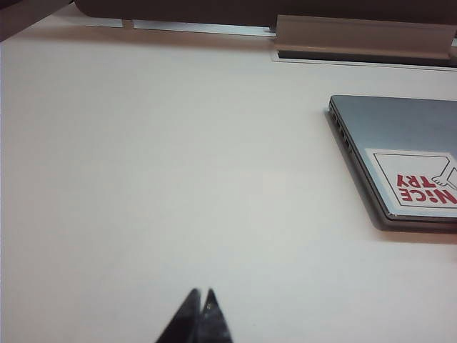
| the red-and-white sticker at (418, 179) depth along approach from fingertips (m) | 0.206 |
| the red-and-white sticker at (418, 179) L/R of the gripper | right |
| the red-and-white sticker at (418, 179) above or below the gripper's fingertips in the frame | above |
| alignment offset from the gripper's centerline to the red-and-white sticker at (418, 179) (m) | right: 0.182, then down: 0.077 |
